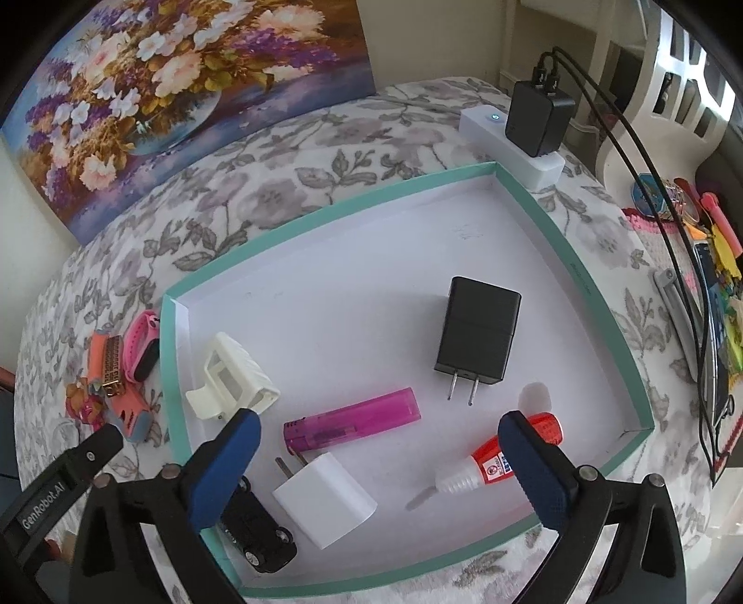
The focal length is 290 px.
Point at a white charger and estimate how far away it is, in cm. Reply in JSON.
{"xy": [323, 500], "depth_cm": 12.5}
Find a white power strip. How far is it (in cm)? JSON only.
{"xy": [483, 122], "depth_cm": 21.6}
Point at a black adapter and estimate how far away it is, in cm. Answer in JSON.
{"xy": [481, 311], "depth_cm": 14.6}
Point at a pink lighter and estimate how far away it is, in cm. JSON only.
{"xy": [380, 414], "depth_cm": 15.3}
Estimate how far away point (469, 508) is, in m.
0.138
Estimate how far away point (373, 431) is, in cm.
15.3
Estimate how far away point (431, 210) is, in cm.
20.9
